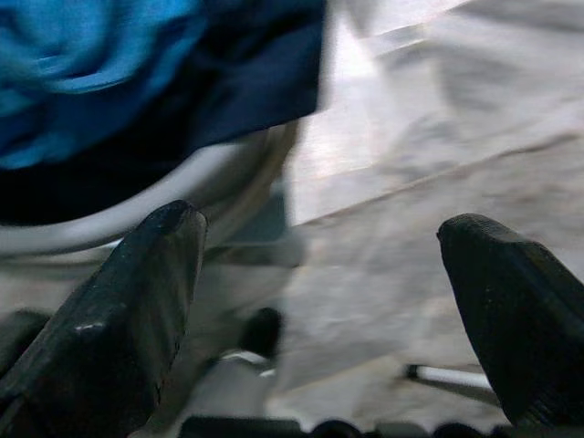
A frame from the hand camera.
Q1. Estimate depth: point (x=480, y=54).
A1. Estimated at 846 mm.

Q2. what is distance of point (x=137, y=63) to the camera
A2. 193 mm.

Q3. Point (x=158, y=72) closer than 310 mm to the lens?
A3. Yes

